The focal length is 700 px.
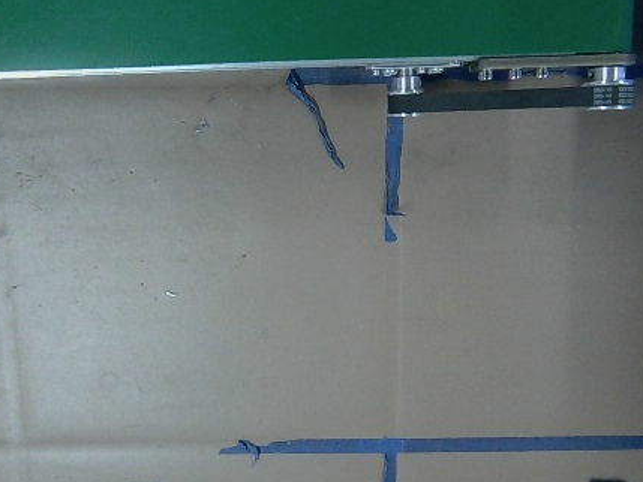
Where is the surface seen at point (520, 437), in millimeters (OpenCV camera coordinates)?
(132, 131, 462)

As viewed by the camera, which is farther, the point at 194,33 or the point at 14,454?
the point at 14,454

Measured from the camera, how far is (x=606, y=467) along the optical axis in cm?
46.6

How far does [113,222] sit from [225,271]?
0.252 feet

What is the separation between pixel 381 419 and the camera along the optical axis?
46.1 centimetres

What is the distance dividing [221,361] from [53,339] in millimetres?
110

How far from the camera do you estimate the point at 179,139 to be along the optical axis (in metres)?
0.428

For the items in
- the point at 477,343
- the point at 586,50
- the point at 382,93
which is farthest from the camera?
the point at 477,343

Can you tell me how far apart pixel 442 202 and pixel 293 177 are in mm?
95

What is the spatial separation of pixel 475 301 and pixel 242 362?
0.513ft

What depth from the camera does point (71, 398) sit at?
1.504 ft

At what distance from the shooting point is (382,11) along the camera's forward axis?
34.6cm

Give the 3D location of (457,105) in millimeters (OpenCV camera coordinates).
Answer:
(73, -73, 374)

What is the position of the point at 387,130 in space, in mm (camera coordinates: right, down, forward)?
(40, -67, 427)

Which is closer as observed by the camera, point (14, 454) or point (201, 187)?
point (201, 187)

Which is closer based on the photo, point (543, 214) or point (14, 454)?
point (543, 214)

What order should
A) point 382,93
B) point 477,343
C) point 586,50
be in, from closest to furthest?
point 586,50, point 382,93, point 477,343

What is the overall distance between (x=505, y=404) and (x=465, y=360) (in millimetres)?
42

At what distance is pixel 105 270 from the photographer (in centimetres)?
44.3

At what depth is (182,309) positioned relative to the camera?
0.448 metres

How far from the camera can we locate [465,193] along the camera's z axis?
17.09 inches

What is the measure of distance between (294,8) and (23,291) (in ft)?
0.824

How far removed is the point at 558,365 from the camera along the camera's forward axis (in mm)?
454
